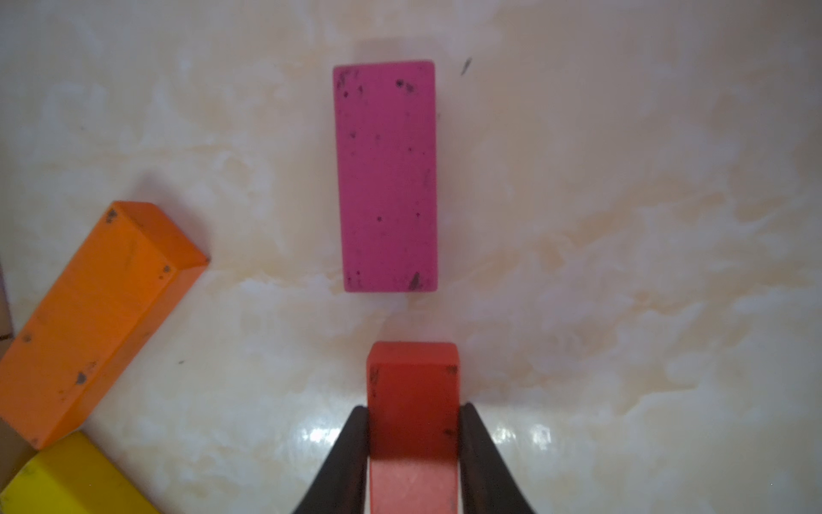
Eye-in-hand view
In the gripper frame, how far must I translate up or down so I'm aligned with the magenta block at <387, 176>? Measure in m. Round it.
Up 0.07 metres.
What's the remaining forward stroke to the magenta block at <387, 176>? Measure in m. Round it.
0.02 metres.
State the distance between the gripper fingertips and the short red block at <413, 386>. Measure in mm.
17 millimetres.
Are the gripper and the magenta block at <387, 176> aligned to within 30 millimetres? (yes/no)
No.
